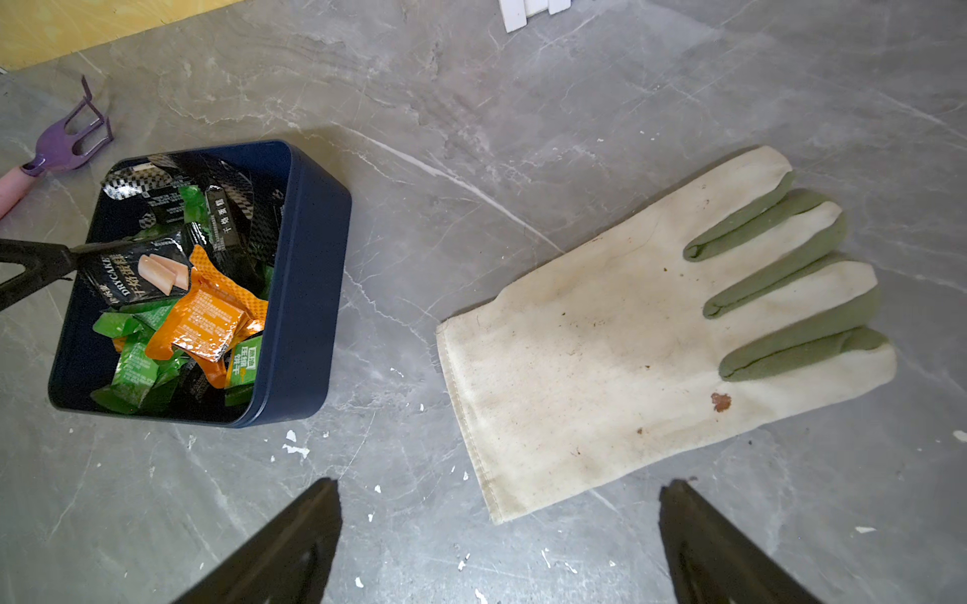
Side offset from my fingertips to the work glove at column 602, row 340? Use a full sentence. Measured sideways from the fingers, the position of the work glove at column 602, row 340 is 2.7 inches right.
if the hand moves 10 inches straight ahead, does it still fall short of the work glove at column 602, row 340 nope
